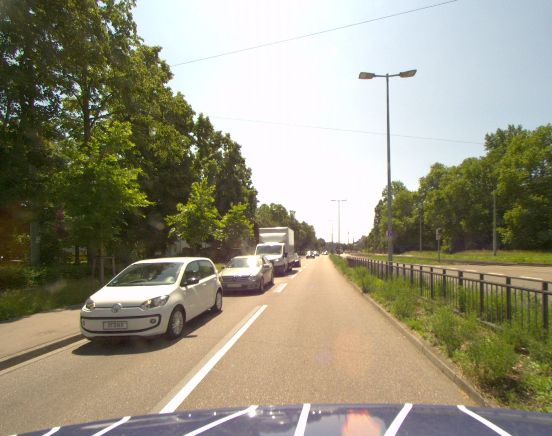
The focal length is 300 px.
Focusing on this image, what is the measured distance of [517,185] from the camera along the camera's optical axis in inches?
2089

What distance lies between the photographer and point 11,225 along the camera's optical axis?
12.6m

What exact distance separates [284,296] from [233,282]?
1946mm

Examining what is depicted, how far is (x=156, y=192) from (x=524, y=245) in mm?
58257

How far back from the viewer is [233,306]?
30.7ft

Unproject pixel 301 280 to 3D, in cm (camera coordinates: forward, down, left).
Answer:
(1644, 351, -145)

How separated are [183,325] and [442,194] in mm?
69768

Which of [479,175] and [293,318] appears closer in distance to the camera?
[293,318]

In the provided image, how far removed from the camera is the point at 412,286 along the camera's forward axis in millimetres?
8041

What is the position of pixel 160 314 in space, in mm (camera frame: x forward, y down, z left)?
(5321, 1704, 1994)

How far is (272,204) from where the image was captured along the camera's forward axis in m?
65.8

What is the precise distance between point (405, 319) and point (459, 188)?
211ft

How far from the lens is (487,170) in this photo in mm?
60560

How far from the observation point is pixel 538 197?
47.0 m

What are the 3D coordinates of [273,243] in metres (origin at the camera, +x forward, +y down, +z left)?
(20.89, 1.84, 0.08)

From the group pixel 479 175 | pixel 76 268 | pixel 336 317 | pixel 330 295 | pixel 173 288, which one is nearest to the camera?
pixel 173 288

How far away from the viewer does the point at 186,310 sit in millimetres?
5982

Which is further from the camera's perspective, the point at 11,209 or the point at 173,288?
the point at 11,209

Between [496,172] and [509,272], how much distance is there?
50501 mm

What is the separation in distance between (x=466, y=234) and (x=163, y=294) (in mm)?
80846

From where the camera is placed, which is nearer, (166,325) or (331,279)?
(166,325)

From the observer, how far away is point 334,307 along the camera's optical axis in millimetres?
8356

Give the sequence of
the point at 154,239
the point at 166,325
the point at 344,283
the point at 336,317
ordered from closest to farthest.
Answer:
the point at 166,325 → the point at 336,317 → the point at 344,283 → the point at 154,239
